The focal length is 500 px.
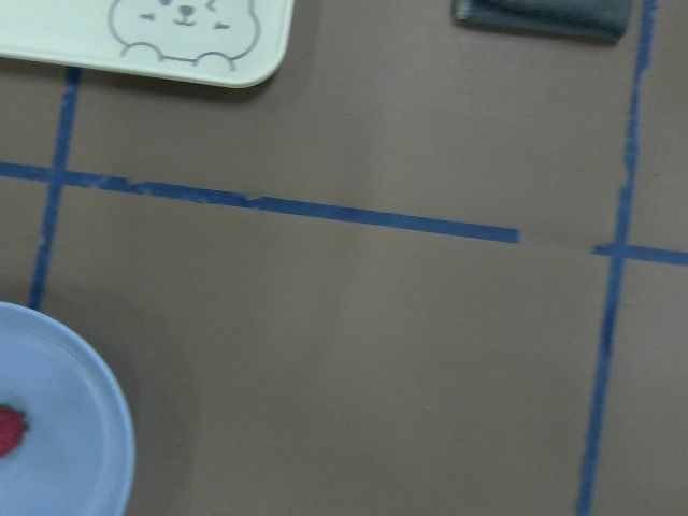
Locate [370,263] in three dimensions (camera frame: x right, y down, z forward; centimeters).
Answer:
(1.7, 0.5, 34.8)

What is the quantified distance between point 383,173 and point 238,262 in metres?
0.119

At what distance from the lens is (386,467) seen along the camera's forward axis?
1.127 feet

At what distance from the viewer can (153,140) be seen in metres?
0.344

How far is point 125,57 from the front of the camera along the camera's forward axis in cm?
34.0

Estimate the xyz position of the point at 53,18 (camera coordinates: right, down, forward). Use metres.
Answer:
(-0.200, -0.163, 0.339)

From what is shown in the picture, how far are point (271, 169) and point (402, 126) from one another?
0.097 m

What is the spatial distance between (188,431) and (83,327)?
0.332 feet

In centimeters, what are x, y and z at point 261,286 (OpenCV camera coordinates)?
(-5.8, 2.1, 34.5)

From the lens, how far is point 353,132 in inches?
13.77

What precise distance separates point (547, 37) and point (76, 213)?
0.353 meters

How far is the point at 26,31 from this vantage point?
13.31 inches

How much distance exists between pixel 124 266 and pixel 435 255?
0.216 m

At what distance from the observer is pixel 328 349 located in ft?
1.132

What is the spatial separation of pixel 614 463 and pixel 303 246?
265 mm

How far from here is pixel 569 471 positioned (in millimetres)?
346

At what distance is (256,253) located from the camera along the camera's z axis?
345mm

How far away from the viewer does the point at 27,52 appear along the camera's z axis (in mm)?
333
